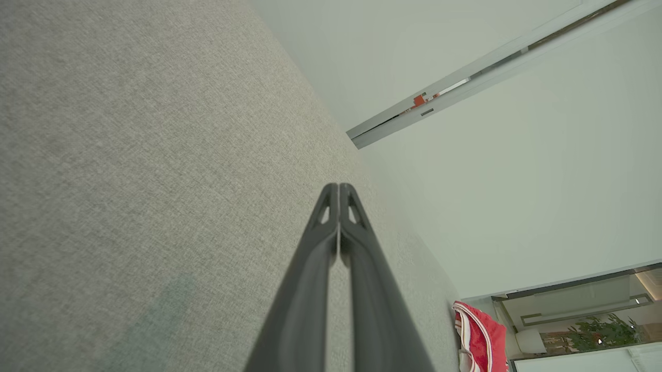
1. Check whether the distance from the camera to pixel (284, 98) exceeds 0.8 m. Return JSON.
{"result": false}
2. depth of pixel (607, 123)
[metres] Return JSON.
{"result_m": 0.628}
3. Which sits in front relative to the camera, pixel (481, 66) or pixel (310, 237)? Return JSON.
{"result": "pixel (310, 237)"}
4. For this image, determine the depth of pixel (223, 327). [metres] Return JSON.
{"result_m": 0.156}
